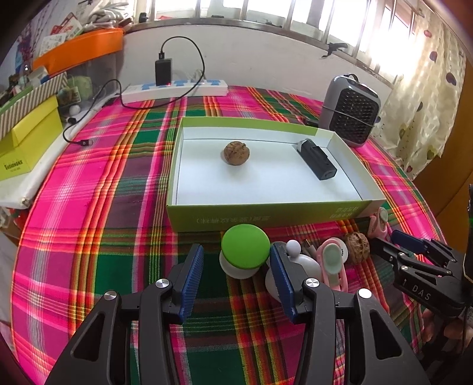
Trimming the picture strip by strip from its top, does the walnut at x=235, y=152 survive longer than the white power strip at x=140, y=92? Yes
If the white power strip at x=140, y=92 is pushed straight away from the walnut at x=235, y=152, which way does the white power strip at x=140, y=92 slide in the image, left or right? Left
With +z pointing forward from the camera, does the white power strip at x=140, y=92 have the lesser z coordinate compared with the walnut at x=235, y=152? No
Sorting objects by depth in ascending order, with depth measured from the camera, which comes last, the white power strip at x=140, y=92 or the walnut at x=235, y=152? The white power strip
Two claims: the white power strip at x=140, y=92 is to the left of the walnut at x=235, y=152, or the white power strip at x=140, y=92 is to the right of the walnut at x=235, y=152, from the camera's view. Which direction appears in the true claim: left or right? Left
